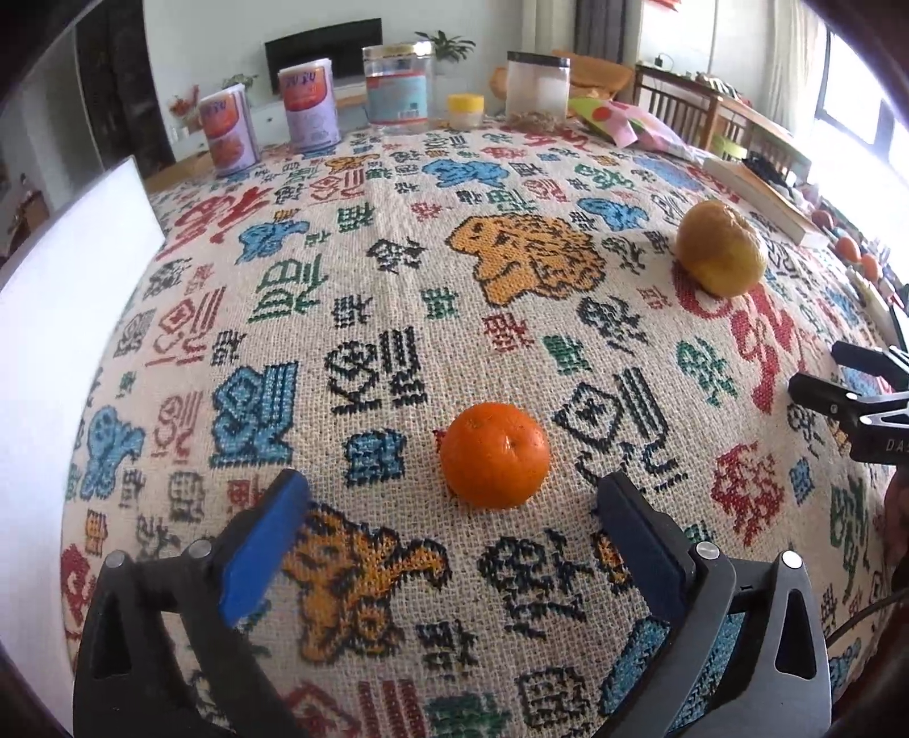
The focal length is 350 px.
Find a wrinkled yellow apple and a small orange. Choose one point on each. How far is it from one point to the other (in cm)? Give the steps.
Wrinkled yellow apple: at (720, 247), depth: about 14.6 cm
Small orange: at (496, 463), depth: about 9.2 cm
Gap across the image: about 17.1 cm
Depth gap = 14.6 - 9.2 = 5.4 cm
Straight-line distance = sqrt(gap across the image^2 + depth gap^2) = sqrt(17.1^2 + 5.4^2) = 17.9 cm
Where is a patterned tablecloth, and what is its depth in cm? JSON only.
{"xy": [370, 296], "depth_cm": 16.7}
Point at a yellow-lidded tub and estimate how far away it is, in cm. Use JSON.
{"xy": [466, 111], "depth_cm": 34.5}
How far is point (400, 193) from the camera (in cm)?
23.9
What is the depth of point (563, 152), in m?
0.320
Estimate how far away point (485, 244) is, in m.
0.193
